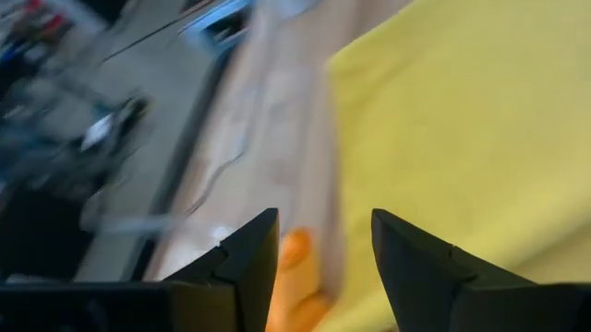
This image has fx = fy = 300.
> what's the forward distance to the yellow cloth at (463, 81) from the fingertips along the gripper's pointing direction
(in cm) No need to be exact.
Ignoring sideways offset, the yellow cloth at (463, 81) is ahead of the fingertips along the tool axis by 16 centimeters.
